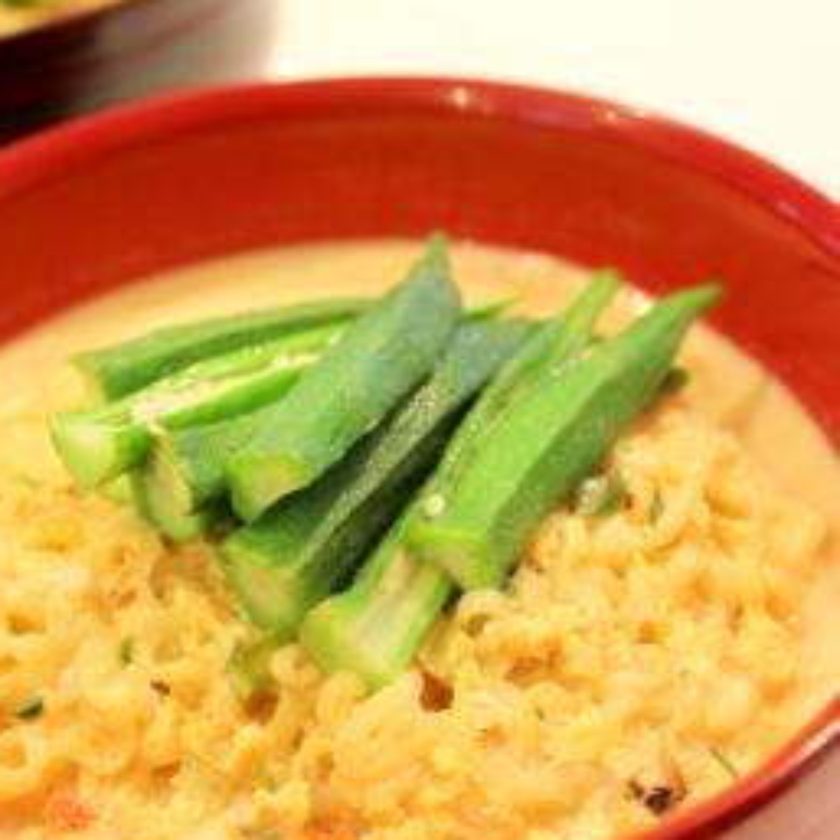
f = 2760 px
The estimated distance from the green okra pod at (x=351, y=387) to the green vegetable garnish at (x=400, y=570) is 0.029 m.
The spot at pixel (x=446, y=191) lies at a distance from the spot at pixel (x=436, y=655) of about 0.104 m.
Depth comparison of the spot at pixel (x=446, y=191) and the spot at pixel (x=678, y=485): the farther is the spot at pixel (x=446, y=191).
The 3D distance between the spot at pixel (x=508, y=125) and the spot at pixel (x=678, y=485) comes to 0.080 m.
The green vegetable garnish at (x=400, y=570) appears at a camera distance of 0.351 m.
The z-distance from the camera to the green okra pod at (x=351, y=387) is 0.368 m.
